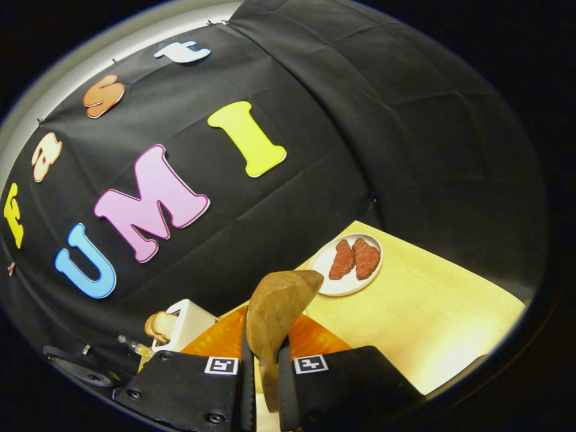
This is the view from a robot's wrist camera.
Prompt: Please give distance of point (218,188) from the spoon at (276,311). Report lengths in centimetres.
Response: 57.4 centimeters

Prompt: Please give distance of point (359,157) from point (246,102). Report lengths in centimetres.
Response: 53.1 centimeters

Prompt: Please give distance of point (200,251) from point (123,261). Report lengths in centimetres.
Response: 29.9 centimeters

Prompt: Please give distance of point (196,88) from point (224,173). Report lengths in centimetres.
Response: 43.0 centimeters

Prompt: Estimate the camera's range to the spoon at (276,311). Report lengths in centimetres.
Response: 8.3 centimeters

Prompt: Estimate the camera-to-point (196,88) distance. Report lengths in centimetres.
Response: 51.6 centimeters

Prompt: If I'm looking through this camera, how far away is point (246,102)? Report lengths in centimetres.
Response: 60.3 centimeters

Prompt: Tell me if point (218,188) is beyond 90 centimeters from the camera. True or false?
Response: false

